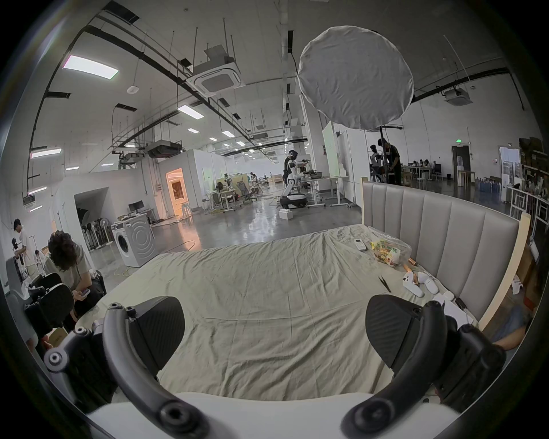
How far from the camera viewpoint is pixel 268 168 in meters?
7.503

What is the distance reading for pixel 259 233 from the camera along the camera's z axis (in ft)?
9.689

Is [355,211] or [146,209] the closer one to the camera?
[355,211]

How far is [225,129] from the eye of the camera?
6829 mm

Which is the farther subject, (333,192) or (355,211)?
(333,192)

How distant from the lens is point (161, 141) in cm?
515.1

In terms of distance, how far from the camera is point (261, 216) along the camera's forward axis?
4.279m

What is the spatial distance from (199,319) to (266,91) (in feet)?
26.439

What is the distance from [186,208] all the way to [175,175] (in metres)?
1.933

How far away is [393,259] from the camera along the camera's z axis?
1.986 feet

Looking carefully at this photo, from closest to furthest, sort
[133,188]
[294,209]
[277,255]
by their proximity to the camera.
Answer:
[277,255]
[294,209]
[133,188]

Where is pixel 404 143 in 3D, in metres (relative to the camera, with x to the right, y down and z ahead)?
(6.937, -4.077, 6.189)

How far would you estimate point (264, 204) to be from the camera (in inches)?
230.46

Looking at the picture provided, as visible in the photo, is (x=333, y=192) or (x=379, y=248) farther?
(x=333, y=192)

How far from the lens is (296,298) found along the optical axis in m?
0.619

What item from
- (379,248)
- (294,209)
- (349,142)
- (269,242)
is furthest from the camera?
(294,209)

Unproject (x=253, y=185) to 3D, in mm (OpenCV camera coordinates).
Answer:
(-958, -1583, 7266)

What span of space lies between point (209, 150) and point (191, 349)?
8426mm

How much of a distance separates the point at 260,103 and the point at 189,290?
27.463 feet

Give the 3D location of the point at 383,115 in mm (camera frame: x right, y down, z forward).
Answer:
(796, -762, 854)

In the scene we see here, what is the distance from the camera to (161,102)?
430.9cm

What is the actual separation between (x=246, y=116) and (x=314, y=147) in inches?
175.02

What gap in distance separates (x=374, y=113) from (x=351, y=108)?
176 mm
